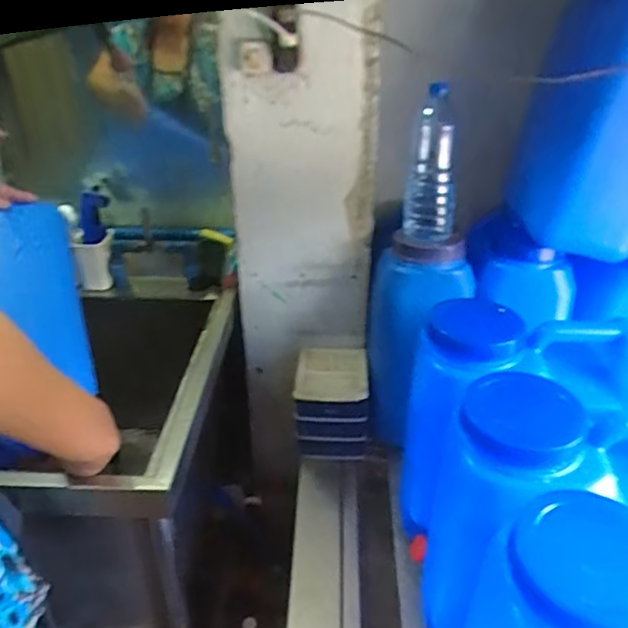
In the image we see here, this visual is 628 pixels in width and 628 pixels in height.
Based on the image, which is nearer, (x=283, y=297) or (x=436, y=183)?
(x=436, y=183)

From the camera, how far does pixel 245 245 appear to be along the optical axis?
3.496 ft

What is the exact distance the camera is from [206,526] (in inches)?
50.33

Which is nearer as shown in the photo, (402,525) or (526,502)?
(526,502)

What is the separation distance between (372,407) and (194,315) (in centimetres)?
46.5

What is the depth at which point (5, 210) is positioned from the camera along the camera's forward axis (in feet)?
2.897

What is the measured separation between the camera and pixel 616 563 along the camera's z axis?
1.386ft

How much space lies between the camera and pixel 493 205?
3.807 feet

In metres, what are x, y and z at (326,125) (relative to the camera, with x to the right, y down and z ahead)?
(0.021, -0.318, 0.968)

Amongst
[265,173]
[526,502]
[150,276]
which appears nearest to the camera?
[526,502]

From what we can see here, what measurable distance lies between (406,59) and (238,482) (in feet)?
3.008

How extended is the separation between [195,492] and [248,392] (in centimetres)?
26.4

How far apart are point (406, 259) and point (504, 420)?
438 millimetres

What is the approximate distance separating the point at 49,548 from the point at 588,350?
2.658ft

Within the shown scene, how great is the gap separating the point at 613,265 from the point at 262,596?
0.973 meters

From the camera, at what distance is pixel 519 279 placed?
3.090 feet

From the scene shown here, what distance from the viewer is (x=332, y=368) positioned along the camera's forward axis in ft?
3.698

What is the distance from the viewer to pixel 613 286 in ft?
3.026

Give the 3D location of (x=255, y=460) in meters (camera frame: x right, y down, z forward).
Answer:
(-0.131, 0.325, 1.275)

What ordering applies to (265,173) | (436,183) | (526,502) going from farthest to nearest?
(265,173), (436,183), (526,502)

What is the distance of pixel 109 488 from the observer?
2.446 feet

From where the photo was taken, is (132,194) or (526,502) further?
(132,194)

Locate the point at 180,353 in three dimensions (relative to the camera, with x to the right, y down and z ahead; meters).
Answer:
(-0.298, 0.089, 1.284)
